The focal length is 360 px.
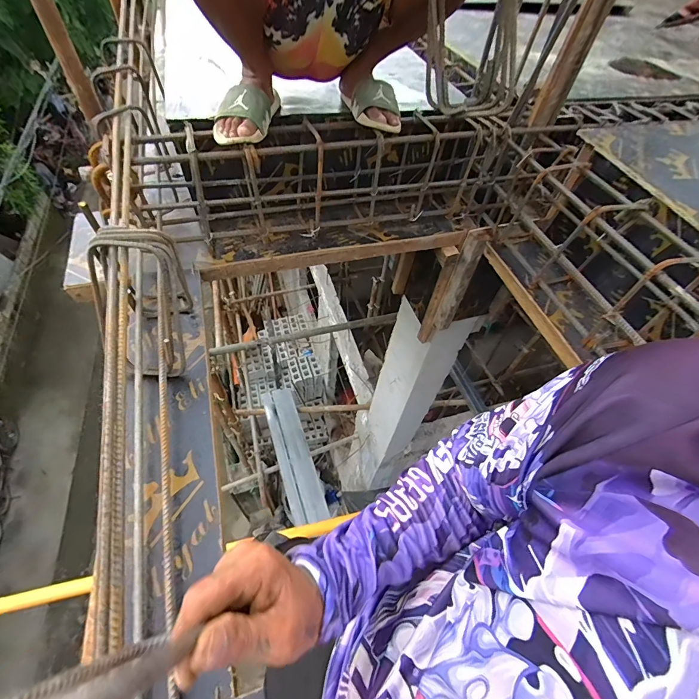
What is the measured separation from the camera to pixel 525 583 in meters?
0.191

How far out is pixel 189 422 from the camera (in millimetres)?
689

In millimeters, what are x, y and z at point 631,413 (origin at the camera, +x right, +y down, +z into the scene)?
(130, 29, 165)

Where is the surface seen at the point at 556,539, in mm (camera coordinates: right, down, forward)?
(106, 97, 183)

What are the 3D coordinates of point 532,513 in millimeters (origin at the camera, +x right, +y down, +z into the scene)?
(106, 96, 209)

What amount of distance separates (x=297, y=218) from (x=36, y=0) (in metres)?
0.795

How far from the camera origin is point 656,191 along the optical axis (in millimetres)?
866

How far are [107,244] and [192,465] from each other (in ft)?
1.320

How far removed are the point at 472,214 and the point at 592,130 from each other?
37.7 cm

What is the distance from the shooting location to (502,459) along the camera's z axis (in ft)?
0.888

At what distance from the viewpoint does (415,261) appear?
1647mm

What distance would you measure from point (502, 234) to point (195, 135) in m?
0.902

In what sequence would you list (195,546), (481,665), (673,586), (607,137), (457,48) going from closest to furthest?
(673,586)
(481,665)
(195,546)
(607,137)
(457,48)

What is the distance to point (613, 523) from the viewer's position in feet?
0.549

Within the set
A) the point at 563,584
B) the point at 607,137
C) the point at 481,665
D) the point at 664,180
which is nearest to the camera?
the point at 563,584

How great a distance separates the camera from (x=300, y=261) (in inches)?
40.73

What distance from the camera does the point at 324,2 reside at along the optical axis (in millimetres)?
740

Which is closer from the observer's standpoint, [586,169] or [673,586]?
[673,586]

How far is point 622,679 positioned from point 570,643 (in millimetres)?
22

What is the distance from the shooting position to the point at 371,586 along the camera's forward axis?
0.285 m

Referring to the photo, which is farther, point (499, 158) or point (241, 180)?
point (499, 158)

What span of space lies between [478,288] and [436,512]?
1230mm

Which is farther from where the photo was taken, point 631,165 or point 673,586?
point 631,165
